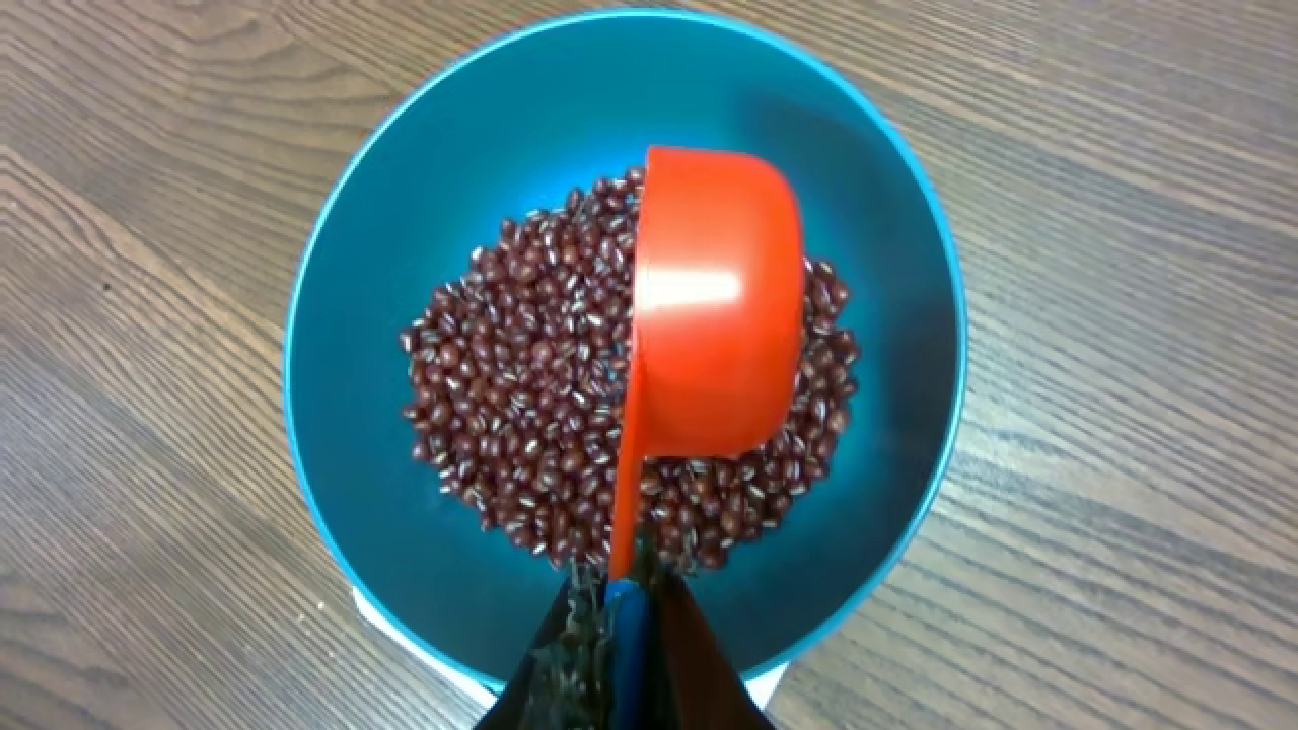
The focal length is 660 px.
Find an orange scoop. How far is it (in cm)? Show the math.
Pixel: (718, 242)
Edge pixels: (632, 362), (794, 376)
Apparent span = √((794 - 632)² + (376 - 362)²) = 163 px
True span ≈ 3.0 cm
Distance = focal length × true span / apparent span = 660 × 3.0 / 163 = 12.1 cm
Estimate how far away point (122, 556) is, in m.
0.296
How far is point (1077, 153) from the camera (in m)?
0.236
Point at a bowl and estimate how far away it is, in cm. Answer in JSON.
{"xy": [601, 84], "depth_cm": 18.6}
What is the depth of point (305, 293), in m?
0.174
